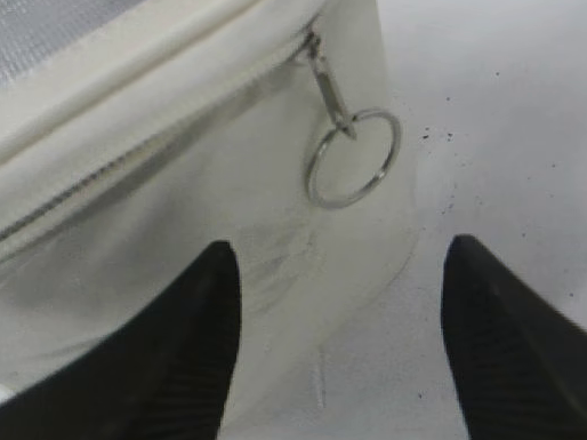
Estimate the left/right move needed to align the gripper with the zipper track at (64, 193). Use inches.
left by 2.2 in
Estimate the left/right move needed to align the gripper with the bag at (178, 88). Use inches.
left by 1.2 in
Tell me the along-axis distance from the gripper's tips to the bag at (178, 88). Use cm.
~0.6 cm
